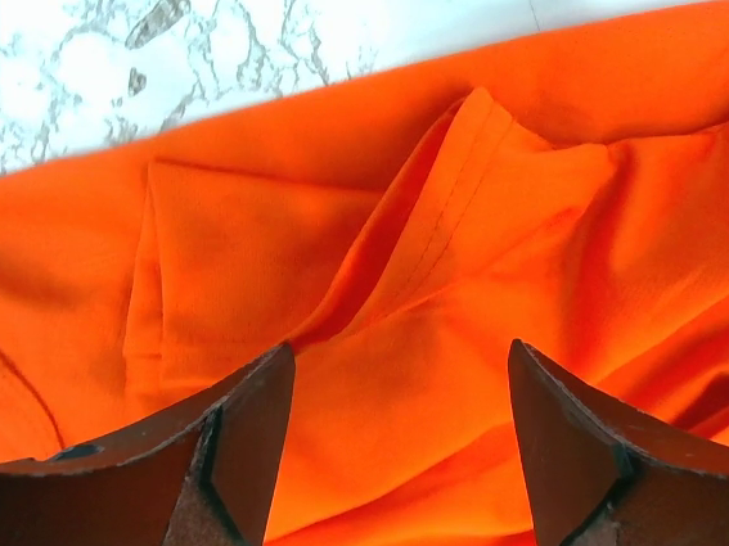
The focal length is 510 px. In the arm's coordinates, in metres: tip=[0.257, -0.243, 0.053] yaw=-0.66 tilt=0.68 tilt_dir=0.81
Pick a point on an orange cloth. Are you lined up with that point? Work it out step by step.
Orange cloth: at (604, 208)
Spot straight below the gripper: (393, 330)
Gap right in the picture ≈ 0.072 m
Gap up in the picture ≈ 0.042 m
Picture right, in the arm's axes = (cos(yaw), sin(yaw)) = (cos(-0.66), sin(-0.66)) = (0.790, -0.613)
Picture up, in the arm's axes = (-sin(yaw), cos(yaw)) = (0.613, 0.790)
Move = gap right × picture right + gap up × picture up = 0.072 × (0.790, -0.613) + 0.042 × (0.613, 0.790) = (0.083, -0.011) m
Goal = tip + move = (0.257, -0.243) + (0.083, -0.011) = (0.340, -0.254) m
Length of the move = √(0.083² + (-0.011)²) = 0.084 m
Lined up (within 0.02 m)? 0.084 ≥ 0.02, so no
